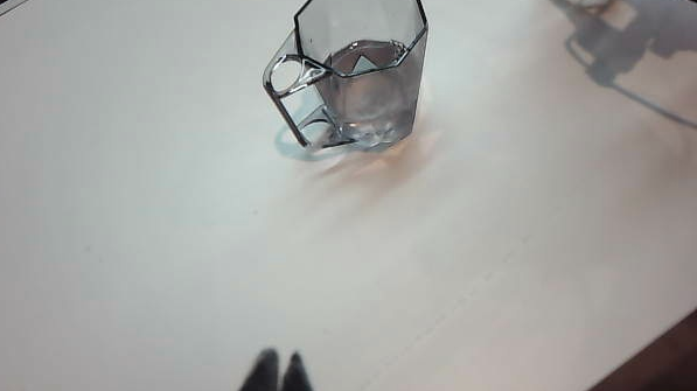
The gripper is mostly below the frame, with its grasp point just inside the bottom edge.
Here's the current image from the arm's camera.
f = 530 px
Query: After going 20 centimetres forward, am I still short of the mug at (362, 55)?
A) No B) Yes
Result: B)
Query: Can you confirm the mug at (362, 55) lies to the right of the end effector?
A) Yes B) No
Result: A)
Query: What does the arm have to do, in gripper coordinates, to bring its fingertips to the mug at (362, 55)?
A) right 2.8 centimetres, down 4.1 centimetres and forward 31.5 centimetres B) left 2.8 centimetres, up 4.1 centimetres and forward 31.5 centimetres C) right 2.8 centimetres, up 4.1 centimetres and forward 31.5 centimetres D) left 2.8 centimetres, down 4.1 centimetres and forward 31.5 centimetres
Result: A)
